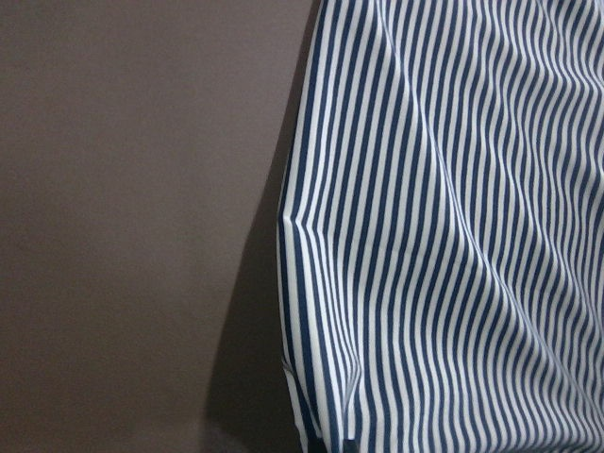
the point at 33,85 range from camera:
6.4 inches
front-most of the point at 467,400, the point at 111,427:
The point at 111,427
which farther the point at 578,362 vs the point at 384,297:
The point at 578,362
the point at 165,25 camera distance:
7.1 inches
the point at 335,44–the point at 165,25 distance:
3.0 inches
